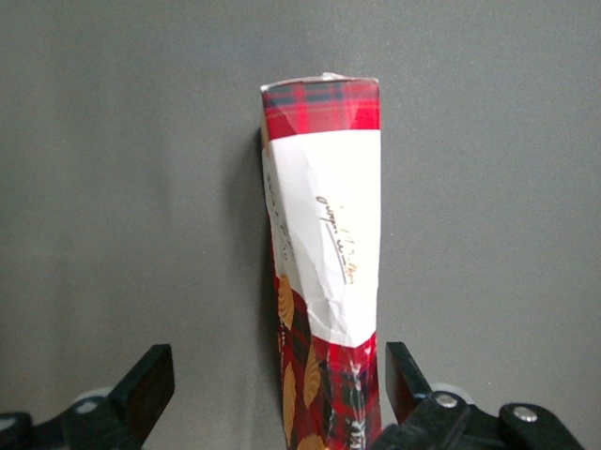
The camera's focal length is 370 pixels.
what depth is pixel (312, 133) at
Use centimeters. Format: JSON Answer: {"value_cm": 12.0}
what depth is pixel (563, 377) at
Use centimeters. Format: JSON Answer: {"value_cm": 26.0}
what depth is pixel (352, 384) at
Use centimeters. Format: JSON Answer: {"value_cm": 12.6}
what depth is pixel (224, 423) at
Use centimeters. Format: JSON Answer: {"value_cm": 24.1}
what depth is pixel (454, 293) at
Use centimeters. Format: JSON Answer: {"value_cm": 24.4}
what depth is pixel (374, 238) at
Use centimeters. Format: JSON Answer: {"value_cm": 12.7}
